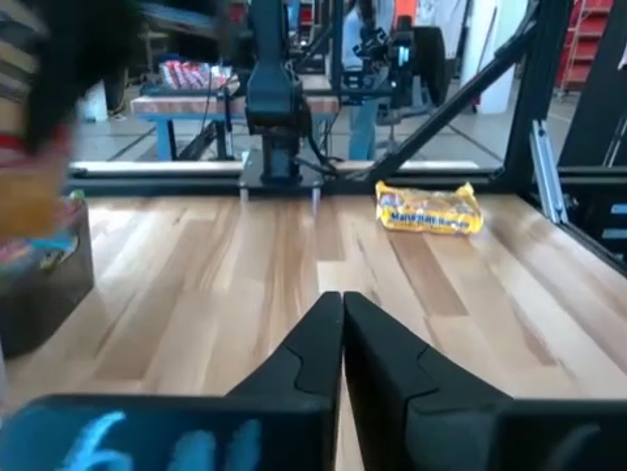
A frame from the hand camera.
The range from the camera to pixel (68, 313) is 36.9 cm.
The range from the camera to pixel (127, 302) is 39.1 cm.
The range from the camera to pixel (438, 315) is 37.7 cm.
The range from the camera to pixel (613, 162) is 289.5 cm.
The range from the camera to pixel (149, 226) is 54.6 cm.
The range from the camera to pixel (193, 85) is 169.1 cm.
